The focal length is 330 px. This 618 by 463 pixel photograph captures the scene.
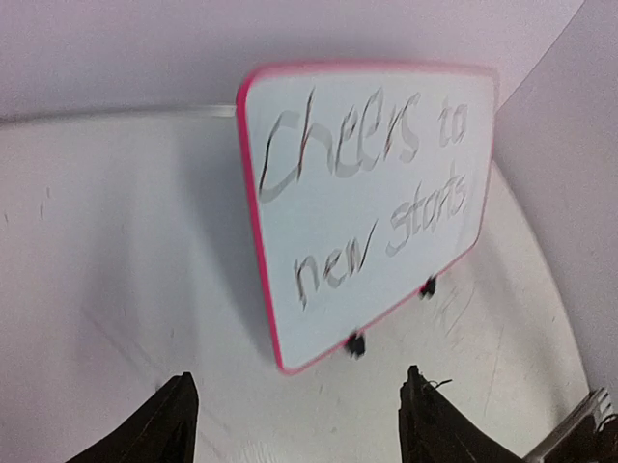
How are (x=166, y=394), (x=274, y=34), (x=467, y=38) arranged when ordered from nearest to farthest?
(x=166, y=394) → (x=274, y=34) → (x=467, y=38)

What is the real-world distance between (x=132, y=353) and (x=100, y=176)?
30.3cm

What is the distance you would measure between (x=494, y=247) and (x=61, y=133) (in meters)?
0.929

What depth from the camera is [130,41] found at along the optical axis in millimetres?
412

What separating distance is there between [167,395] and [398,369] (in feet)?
1.413

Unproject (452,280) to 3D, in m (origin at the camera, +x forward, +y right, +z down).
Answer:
(0.559, 0.281, 0.101)

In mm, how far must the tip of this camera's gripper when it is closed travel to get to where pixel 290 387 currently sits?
326

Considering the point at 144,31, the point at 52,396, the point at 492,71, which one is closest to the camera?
the point at 52,396

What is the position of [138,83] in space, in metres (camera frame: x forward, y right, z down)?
(0.479, -0.277, -0.243)

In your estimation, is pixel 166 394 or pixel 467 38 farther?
pixel 467 38

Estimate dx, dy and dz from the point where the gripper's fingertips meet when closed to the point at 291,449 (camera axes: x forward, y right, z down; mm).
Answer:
(240, -12, 219)

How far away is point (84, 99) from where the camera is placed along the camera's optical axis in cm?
46.9

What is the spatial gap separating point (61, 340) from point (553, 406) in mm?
845

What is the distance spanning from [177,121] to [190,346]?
0.413 metres

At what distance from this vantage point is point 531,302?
23.22 inches

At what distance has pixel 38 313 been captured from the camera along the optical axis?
13.03 inches

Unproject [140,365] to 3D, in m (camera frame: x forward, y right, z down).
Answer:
(0.344, -0.195, 0.170)

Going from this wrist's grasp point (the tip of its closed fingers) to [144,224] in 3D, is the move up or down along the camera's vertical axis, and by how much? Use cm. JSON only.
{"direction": "up", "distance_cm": 5.4}

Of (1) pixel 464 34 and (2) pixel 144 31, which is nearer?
(2) pixel 144 31

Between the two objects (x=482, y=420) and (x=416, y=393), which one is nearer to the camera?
(x=416, y=393)

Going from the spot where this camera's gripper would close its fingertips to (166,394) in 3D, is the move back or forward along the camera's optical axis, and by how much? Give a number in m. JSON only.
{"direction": "back", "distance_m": 0.017}

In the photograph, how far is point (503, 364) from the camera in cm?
48.0

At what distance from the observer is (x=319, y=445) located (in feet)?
1.130

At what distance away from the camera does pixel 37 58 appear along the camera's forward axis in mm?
369

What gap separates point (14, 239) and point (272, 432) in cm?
46.6

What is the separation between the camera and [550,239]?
2.030 ft

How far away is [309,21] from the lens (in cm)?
45.4
